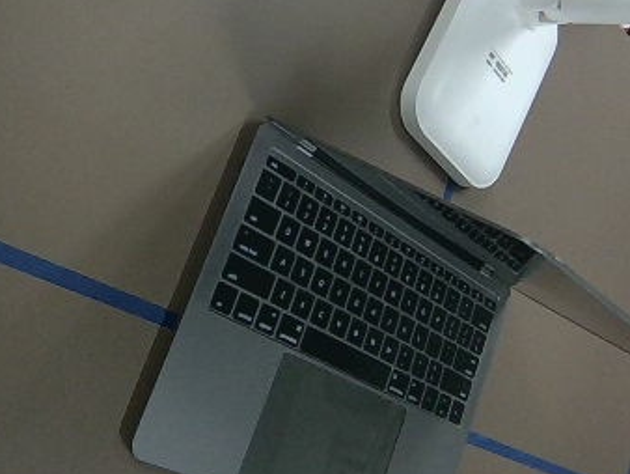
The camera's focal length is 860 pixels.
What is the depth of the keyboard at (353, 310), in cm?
59.5
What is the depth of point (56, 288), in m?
0.457
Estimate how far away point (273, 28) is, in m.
0.542
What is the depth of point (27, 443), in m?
0.451
